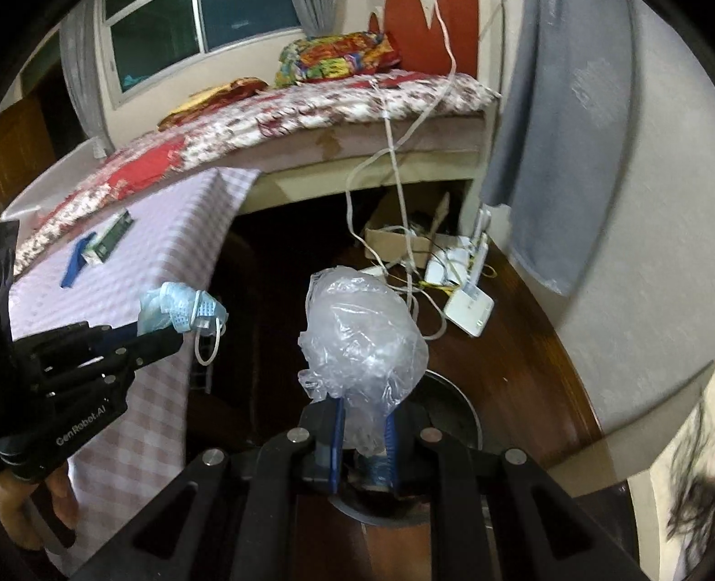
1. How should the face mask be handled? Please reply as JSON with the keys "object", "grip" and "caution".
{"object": "light blue face mask", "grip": "pinch the folded fabric gently but securely", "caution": "keep the loose white ear loop from snagging on anything"}
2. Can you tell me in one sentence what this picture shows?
A black gripper holds a crumpled clear plastic bag above a round dark container in a bedroom, while a second gripper on the left holds a light blue face mask.
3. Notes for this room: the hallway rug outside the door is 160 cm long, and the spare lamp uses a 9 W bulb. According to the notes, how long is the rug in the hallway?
The hallway rug is 160 cm long.
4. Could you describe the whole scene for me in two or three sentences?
This is a room with a dark wooden floor, a bed with red and white patterned bedding, and a table covered in a checked cloth. Two black grippers are in view, one holding crumpled clear plastic and the other a light blue face mask. White cables hang down from the bed to some white devices on the floor near a cardboard box, beside a grey curtain.
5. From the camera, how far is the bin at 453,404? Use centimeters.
37.8 cm
